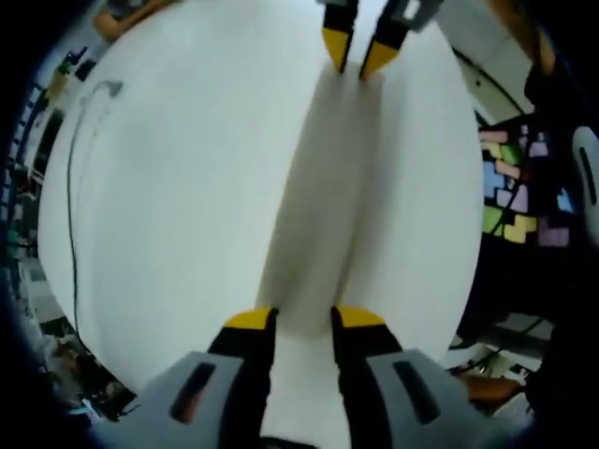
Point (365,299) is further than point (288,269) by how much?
Approximately 2.2 centimeters.

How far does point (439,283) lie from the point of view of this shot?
Approximately 14.7 centimeters.

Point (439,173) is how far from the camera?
Approximately 15.3 centimeters.

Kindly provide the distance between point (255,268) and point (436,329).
Approximately 18.7 centimeters.

